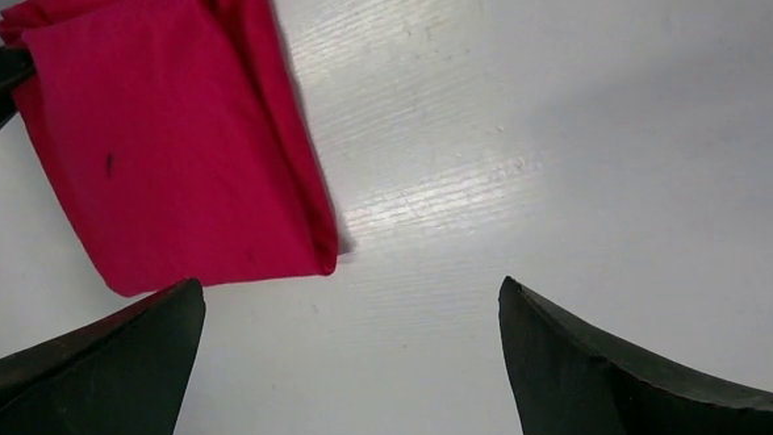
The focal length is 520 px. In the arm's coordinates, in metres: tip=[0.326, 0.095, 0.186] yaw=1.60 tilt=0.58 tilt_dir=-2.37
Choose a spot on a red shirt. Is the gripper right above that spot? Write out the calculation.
Red shirt: pixel (161, 139)
Where the gripper would land: (485, 134)
Gap right in the image ~ -0.207 m
Gap up in the image ~ -0.017 m
Image right, in the arm's axes = (cos(yaw), sin(yaw)) = (cos(1.60), sin(1.60)) = (-0.029, 1.000)
Image up, in the arm's axes = (-sin(yaw), cos(yaw)) = (-1.000, -0.029)
Move = gap right * image right + gap up * image up = -0.207 * (-0.029, 1.000) + (-0.017) * (-1.000, -0.029) = (0.023, -0.207) m
Target = tip + move = (0.326, 0.095) + (0.023, -0.207) = (0.349, -0.112) m
Distance to move = sqrt(0.023**2 + (-0.207)**2) = 0.208 m
Lined up (within 0.02 m)? 0.208 >= 0.02, so no
